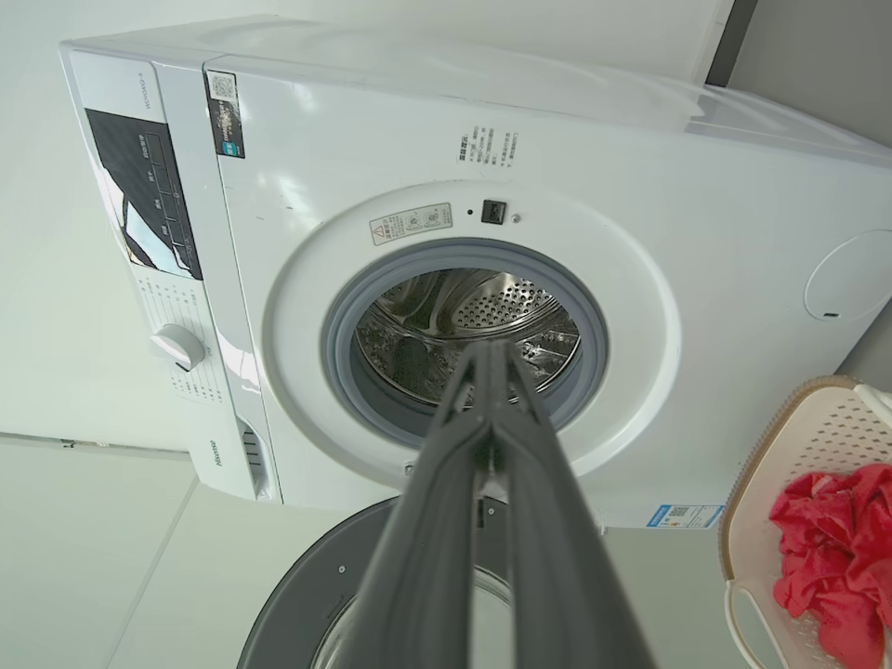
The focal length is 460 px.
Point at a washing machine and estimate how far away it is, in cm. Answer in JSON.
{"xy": [395, 193], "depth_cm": 42.2}
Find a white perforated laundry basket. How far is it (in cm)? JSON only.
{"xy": [845, 426], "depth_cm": 48.3}
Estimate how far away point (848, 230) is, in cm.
44.2
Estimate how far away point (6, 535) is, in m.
1.076
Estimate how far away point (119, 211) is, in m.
0.429
